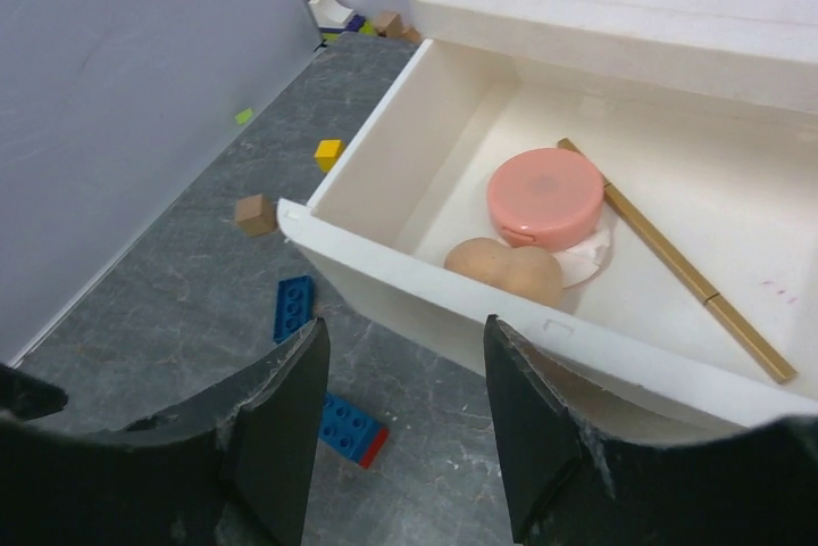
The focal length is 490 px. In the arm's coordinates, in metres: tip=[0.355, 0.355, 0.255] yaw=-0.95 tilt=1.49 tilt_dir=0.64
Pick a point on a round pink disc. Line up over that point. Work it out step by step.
Round pink disc: at (545, 197)
Spot straight below the gripper: (491, 488)
Offset right in the image ≈ 0.054 m
Offset up in the image ≈ 0.089 m
Image right, in the arm's axes = (cos(yaw), sin(yaw)) = (cos(-0.95), sin(-0.95)) = (0.582, -0.813)
Image up, in the arm's axes = (-sin(yaw), cos(yaw)) = (0.813, 0.582)
Move = offset right × image right + offset up × image up = 0.054 × (0.582, -0.813) + 0.089 × (0.813, 0.582) = (0.104, 0.008) m
New position = tip + move = (0.355, 0.355) + (0.104, 0.008) = (0.459, 0.363) m
Distance to move = √(0.104² + 0.008²) = 0.104 m
Lined up already (within 0.02 m)? 0.104 ≥ 0.02, so no
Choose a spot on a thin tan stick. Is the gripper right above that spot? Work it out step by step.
Thin tan stick: at (676, 262)
Spot straight below the gripper: (491, 488)
Offset right in the image ≈ 0.105 m
Offset up in the image ≈ 0.055 m
Image right, in the arm's axes = (cos(yaw), sin(yaw)) = (cos(-0.95), sin(-0.95)) = (0.582, -0.813)
Image up, in the arm's axes = (-sin(yaw), cos(yaw)) = (0.813, 0.582)
Move = offset right × image right + offset up × image up = 0.105 × (0.582, -0.813) + 0.055 × (0.813, 0.582) = (0.106, -0.053) m
New position = tip + move = (0.355, 0.355) + (0.106, -0.053) = (0.461, 0.302) m
Distance to move = √(0.106² + (-0.053)²) = 0.119 m
Lined up (within 0.02 m)? 0.119 ≥ 0.02, so no
